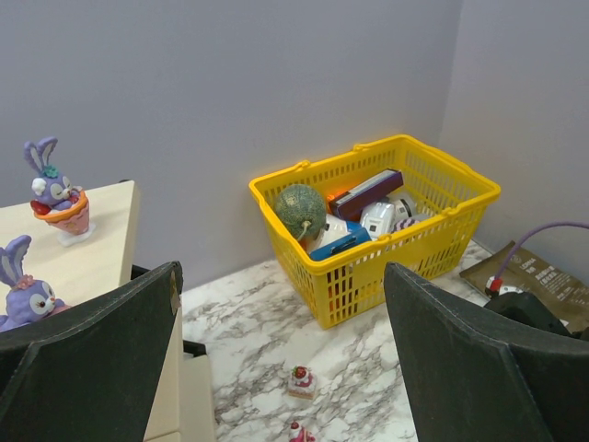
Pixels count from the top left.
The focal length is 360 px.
Question: Test: the figurine @ column 301, row 382 width greater than 0.11 meters? Reply YES or NO.
Answer: NO

Question: Estimate the true distance between the figurine @ column 301, row 382 and the purple rabbit @ column 51, row 188.
Answer: 0.499 meters

Question: What is the distance between the camera and the purple rabbit @ column 51, row 188?
Answer: 0.346 meters

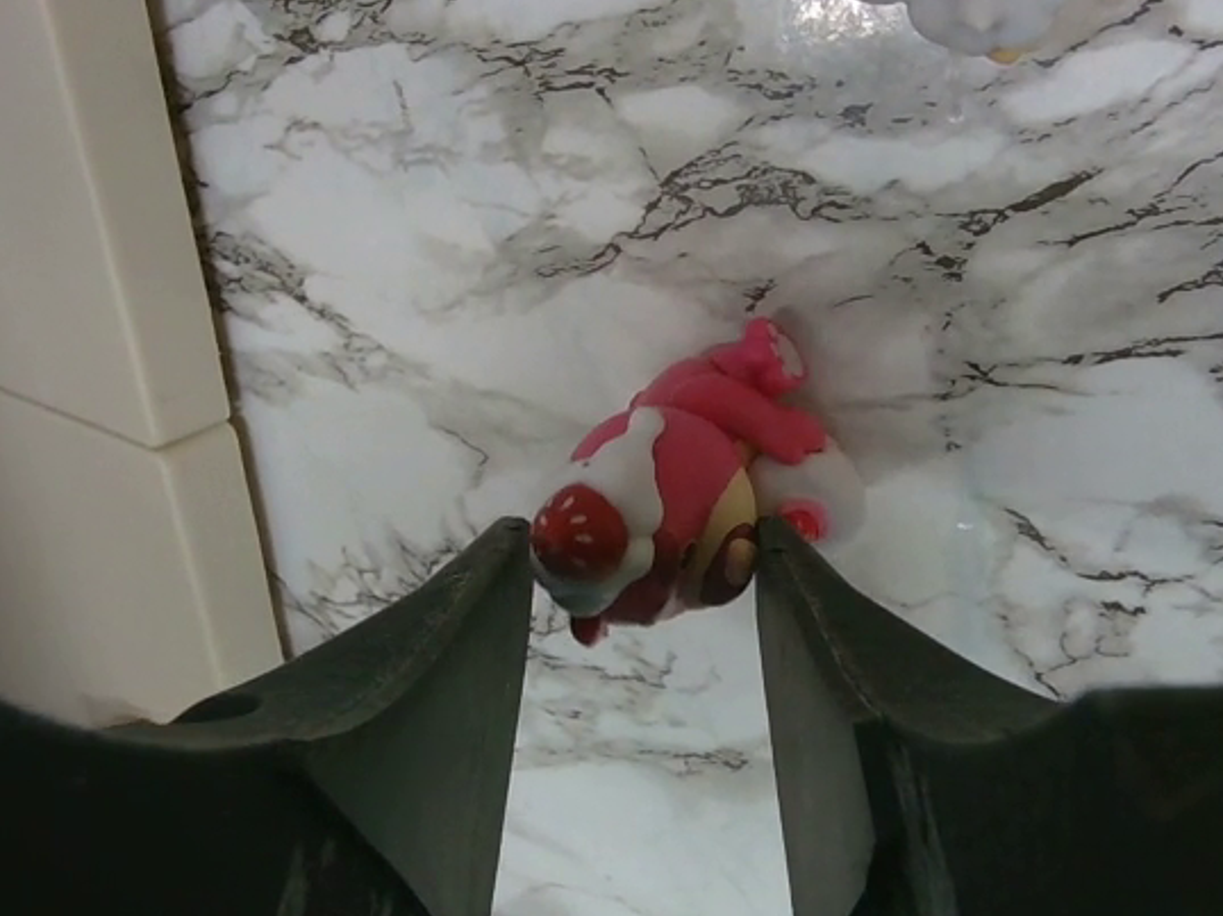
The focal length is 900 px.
Question: Test: the strawberry-capped figurine @ column 644, row 539 width greater than 0.021 meters? Reply YES or NO.
Answer: YES

Question: What is the distance between the camera and the strawberry-capped figurine @ column 644, row 539?
Answer: 0.128 meters

